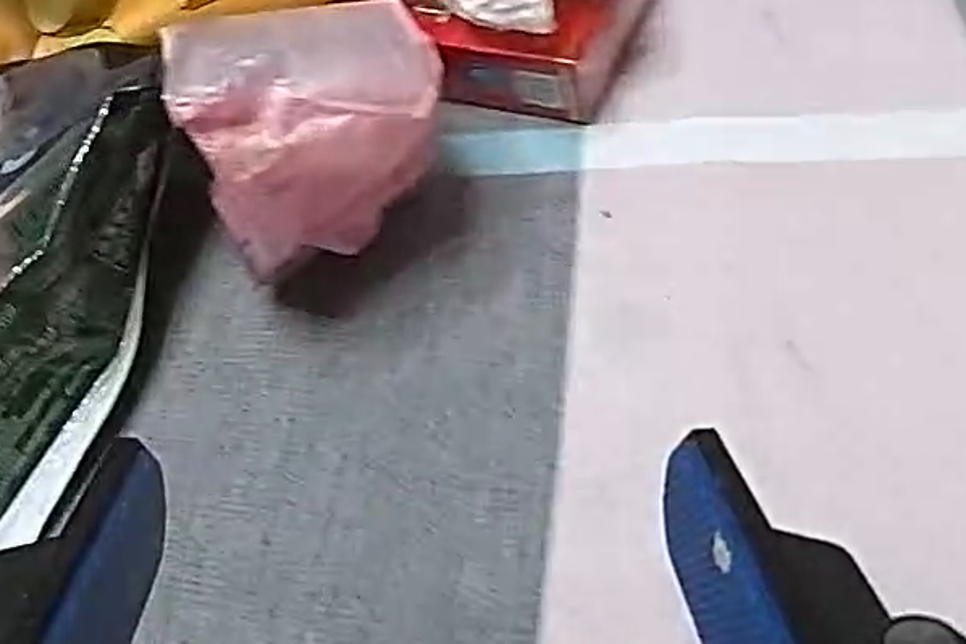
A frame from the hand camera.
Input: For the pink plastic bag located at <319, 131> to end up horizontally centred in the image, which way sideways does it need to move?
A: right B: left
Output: A
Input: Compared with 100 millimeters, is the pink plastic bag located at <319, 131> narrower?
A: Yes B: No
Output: A
